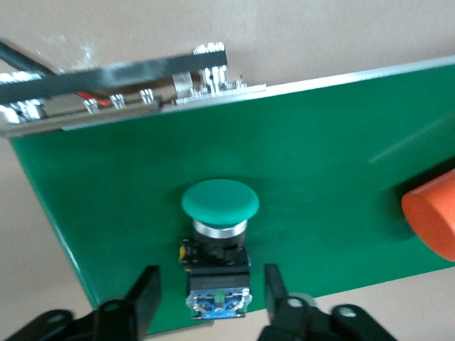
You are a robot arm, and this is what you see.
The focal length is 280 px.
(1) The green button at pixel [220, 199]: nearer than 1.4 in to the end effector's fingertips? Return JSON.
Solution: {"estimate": false}
